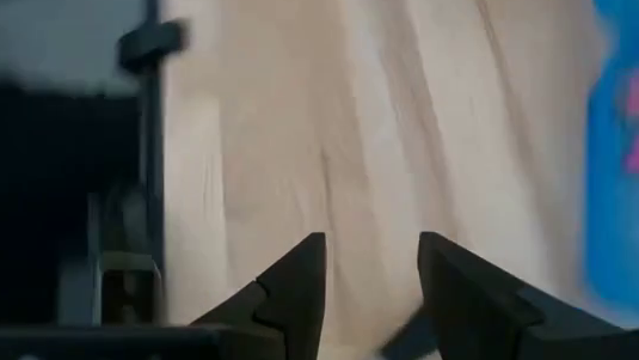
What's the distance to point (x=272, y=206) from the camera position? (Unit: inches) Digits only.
8.8
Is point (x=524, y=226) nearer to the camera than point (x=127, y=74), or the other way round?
point (x=524, y=226)
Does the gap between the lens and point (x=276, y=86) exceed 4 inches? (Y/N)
Y
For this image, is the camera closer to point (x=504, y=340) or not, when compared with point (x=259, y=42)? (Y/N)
Y
